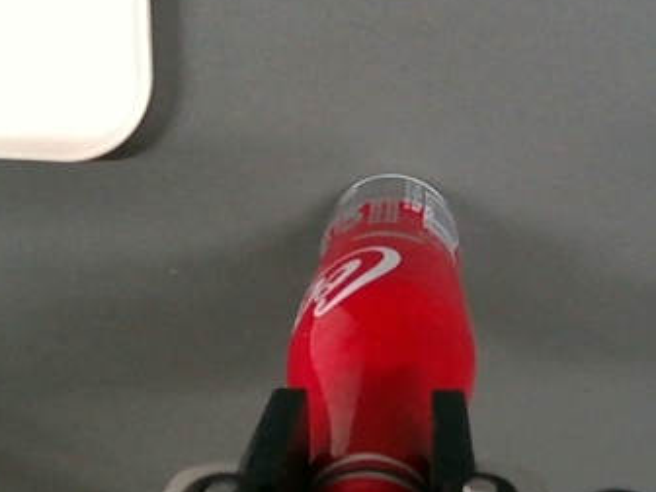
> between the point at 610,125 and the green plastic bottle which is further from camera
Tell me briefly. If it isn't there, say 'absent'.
absent
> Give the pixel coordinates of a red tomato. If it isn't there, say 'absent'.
absent
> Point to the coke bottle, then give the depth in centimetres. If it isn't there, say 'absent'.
381,321, 18.6 centimeters
